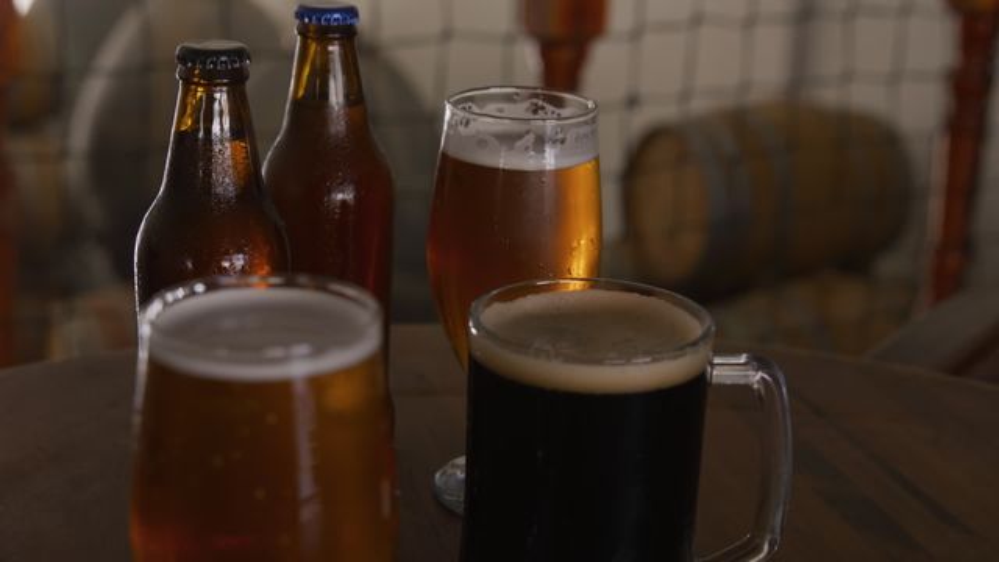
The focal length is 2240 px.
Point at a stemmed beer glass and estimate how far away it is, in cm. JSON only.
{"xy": [511, 208], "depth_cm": 95.8}
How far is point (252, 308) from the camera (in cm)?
75.9
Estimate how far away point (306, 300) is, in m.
0.76
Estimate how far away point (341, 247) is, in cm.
98.2
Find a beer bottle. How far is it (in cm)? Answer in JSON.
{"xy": [209, 181], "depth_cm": 90.6}
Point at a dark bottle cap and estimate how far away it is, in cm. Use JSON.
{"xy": [213, 60], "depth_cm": 87.8}
